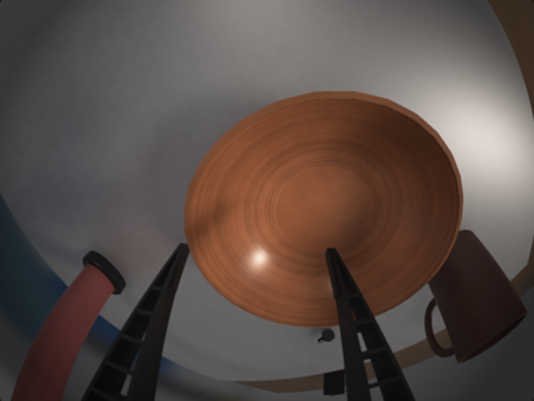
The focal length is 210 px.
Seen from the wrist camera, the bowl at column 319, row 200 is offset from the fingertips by 1.7 inches to the right.
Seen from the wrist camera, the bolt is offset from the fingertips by 3.4 inches to the right.
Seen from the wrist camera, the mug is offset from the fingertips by 6.5 inches to the right.
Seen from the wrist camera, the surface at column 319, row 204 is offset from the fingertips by 1.6 inches to the right.
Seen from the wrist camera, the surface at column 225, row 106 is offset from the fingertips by 0.9 inches to the left.
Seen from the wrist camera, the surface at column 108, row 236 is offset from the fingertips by 8.1 inches to the left.
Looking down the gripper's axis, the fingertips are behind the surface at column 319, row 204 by 2.2 inches.
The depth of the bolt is 9.2 inches.
